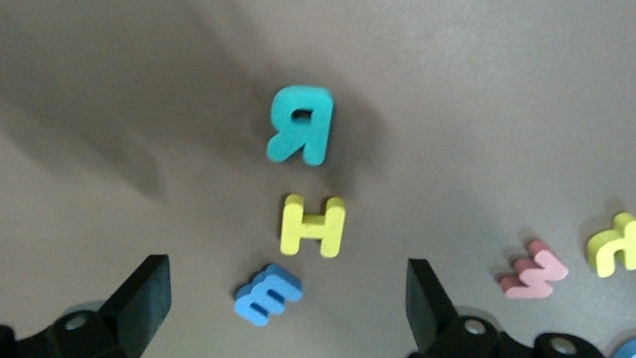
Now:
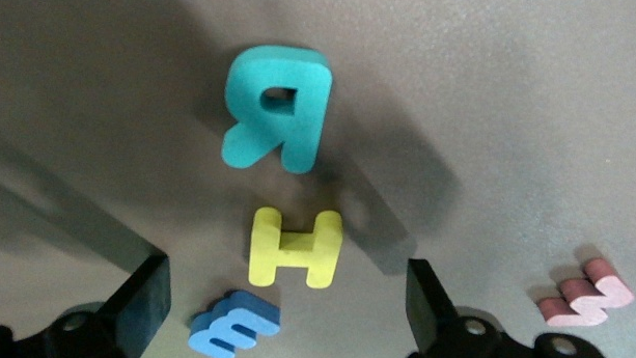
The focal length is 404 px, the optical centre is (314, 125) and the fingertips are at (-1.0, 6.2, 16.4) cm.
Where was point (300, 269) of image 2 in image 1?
[316, 240]
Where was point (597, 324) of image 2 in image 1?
[547, 296]
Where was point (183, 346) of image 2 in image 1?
[228, 316]
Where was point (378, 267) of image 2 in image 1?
[372, 239]
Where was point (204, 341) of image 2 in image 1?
[246, 306]
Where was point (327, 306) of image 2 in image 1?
[336, 273]
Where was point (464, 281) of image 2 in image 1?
[439, 262]
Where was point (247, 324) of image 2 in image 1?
[278, 289]
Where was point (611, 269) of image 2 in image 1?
[545, 246]
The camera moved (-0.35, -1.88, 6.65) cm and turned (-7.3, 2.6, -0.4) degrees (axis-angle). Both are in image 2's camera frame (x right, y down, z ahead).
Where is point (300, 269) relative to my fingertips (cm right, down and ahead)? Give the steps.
Match in image 1: (316, 240)
Lens distortion: small
Corrected for the turn = (316, 240) rotated by (7.3, -2.6, 0.4) degrees = (297, 186)
Disparity in y = 186 - 269 = -83 px
Pixels from centre = 186 - 125 = 61 px
Depth = (focal length * move down - pixels from centre * move ahead) / disparity = (404 * (-1.88) - 61 * 6.65) / (-83) = (-759.52 - 405.65) / (-83) = -1165.17 / (-83) = 14.0 cm
Right of the camera = (x - centre x) * depth / focal length = (300 - 314) * 14.0 / 404 = -0.5 cm
Down from the camera = (y - centre y) * depth / focal length = (269 - 125) * 14.0 / 404 = 5.0 cm
From the fingertips = (right, down, depth) - fingertips = (-0.5, 5.0, 14.0) - (-1.0, 6.2, 16.4) = (0.5, -1.2, -2.4) cm
Between the fingers? maybe
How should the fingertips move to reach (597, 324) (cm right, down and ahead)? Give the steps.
Match in image 1: (547, 296)
Lens distortion: small
Corrected for the turn = (547, 296) rotated by (7.3, -2.6, 0.4) degrees = (513, 236)
Disparity in y = 236 - 324 = -88 px
Pixels from centre = 236 - 125 = 111 px
Depth = (focal length * move down - pixels from centre * move ahead) / disparity = (404 * (-1.88) - 111 * 6.65) / (-88) = (-759.52 - 738.15) / (-88) = -1497.67 / (-88) = 17.0 cm
Right of the camera: about 12.0 cm
Down from the camera: about 8.5 cm
From the fingertips = (right, down, depth) - fingertips = (12.0, 8.5, 17.0) - (-1.0, 6.2, 16.4) = (13.0, 2.3, 0.6) cm
Between the fingers? no
